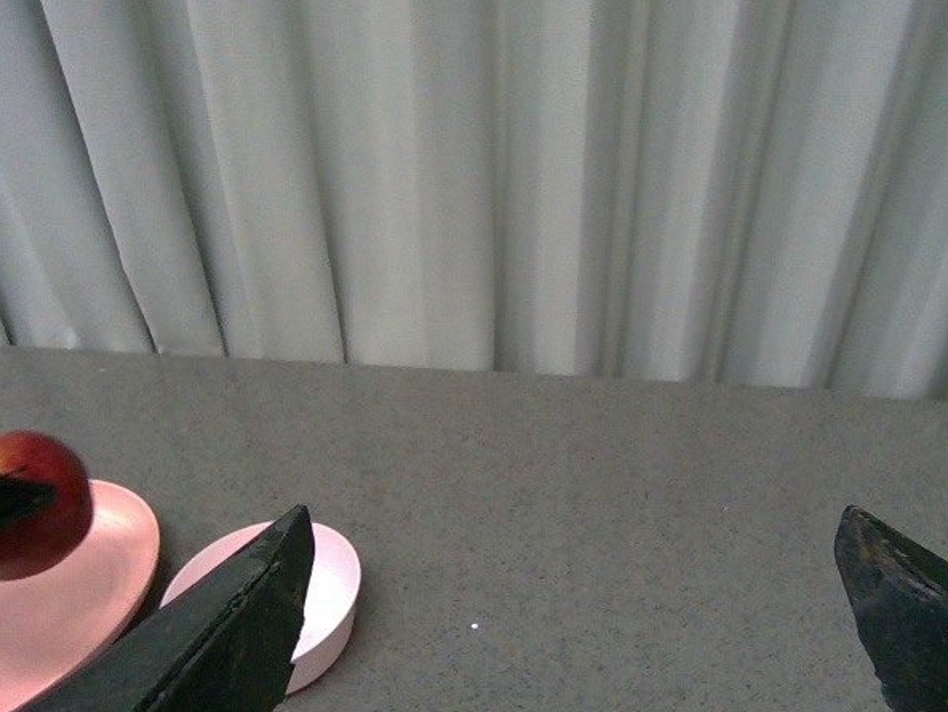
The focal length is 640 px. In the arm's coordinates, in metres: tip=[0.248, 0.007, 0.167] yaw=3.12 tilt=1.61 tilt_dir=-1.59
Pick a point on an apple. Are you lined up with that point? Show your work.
Apple: pixel (47, 503)
Spot straight below the gripper: below the picture
Error right in the picture ~ -0.253 m
Error up in the picture ~ 0.182 m
Picture right, in the arm's axes = (cos(yaw), sin(yaw)) = (cos(3.12), sin(3.12)) = (-1.000, 0.022)
Picture up, in the arm's axes = (-sin(yaw), cos(yaw)) = (-0.022, -1.000)
Move = error right * picture right + error up * picture up = -0.253 * (-1.000, 0.022) + 0.182 * (-0.022, -1.000) = (0.249, -0.188) m
New position = tip + move = (0.248, 0.007) + (0.249, -0.188) = (0.497, -0.181) m
Length of the move = sqrt(0.249**2 + (-0.188)**2) = 0.312 m
Lined up (within 0.02 m)? 0.312 >= 0.02, so no
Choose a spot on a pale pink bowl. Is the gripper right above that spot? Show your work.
Pale pink bowl: pixel (334, 586)
Spot straight below the gripper: below the picture
Error right in the picture ~ -0.135 m
Error up in the picture ~ 0.243 m
Picture right, in the arm's axes = (cos(yaw), sin(yaw)) = (cos(3.12), sin(3.12)) = (-1.000, 0.022)
Picture up, in the arm's axes = (-sin(yaw), cos(yaw)) = (-0.022, -1.000)
Move = error right * picture right + error up * picture up = -0.135 * (-1.000, 0.022) + 0.243 * (-0.022, -1.000) = (0.130, -0.246) m
New position = tip + move = (0.248, 0.007) + (0.130, -0.246) = (0.378, -0.239) m
Length of the move = sqrt(0.130**2 + (-0.246)**2) = 0.278 m
Lined up (within 0.02 m)? 0.278 >= 0.02, so no
